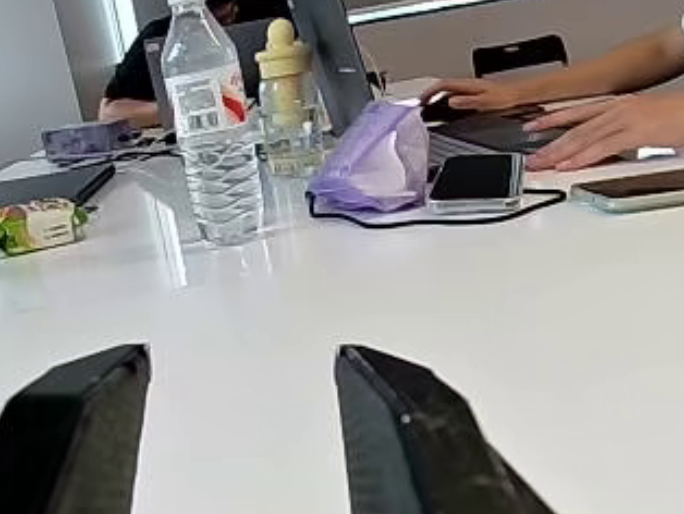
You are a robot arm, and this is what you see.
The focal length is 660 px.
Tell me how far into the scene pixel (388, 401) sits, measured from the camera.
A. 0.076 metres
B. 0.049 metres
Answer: A
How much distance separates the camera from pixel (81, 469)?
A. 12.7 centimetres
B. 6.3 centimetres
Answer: B
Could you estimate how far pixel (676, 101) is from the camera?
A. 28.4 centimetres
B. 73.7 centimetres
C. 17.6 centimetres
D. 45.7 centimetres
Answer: B
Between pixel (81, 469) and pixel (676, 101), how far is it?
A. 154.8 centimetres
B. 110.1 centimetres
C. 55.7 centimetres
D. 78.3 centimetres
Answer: D
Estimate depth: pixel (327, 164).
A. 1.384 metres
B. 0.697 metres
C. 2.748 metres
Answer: B
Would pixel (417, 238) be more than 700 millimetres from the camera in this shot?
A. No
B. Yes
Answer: A
